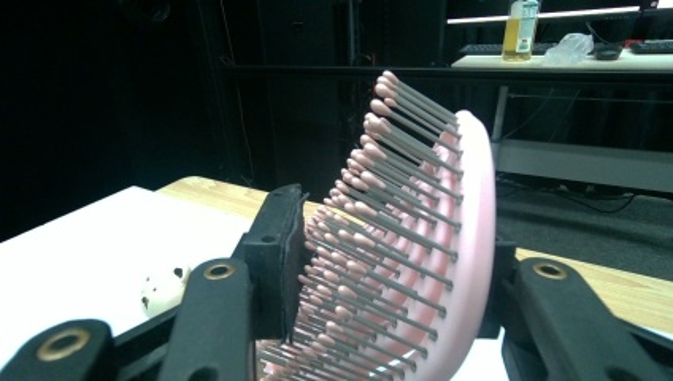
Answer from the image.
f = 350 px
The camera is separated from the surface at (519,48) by 39.8 inches.
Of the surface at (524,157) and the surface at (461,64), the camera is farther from the surface at (524,157).
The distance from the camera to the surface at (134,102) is 46.3 inches.
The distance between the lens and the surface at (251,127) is 53.9 inches.
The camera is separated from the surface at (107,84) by 43.2 inches.
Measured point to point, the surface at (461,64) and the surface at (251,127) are 31.3 inches apart.
